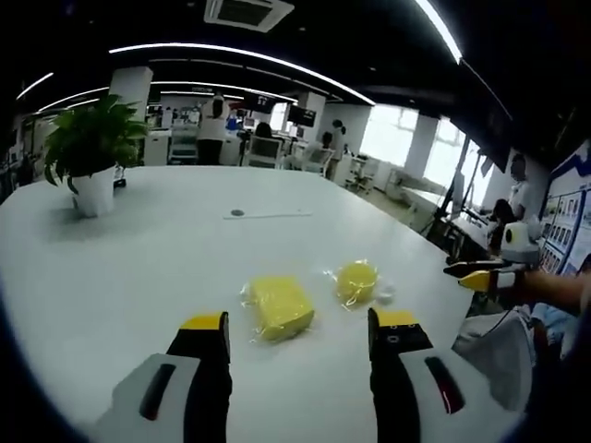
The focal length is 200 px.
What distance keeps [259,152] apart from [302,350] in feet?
8.771

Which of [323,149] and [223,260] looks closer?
[223,260]

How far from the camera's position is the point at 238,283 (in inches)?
12.61

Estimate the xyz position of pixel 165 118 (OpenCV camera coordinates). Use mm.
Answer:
(-3566, -2766, 3795)

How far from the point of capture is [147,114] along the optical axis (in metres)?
3.597

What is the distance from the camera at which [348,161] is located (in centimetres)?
429.5

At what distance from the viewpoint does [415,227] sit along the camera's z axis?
281.9cm

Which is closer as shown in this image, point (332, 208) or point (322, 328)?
point (322, 328)

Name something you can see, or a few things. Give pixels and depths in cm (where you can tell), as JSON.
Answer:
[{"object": "potted plant", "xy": [93, 151]}, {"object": "small dark disc", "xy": [236, 211], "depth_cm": 56.2}, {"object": "white table", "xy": [138, 269], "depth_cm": 26.5}, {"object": "round block", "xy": [355, 280], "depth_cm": 34.0}, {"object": "square block", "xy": [283, 307], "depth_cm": 25.1}]

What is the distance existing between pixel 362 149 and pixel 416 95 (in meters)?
2.605

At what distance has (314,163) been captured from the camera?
3.181 m

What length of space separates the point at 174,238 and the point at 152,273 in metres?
0.120

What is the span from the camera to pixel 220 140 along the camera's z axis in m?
2.446

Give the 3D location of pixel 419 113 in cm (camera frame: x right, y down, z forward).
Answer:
(324.1, -288.8, 390.8)

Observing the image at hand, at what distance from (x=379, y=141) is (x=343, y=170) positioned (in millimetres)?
1940

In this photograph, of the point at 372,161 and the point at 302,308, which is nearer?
the point at 302,308

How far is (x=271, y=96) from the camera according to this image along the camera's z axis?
10.055ft

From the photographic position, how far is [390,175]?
187.59 inches
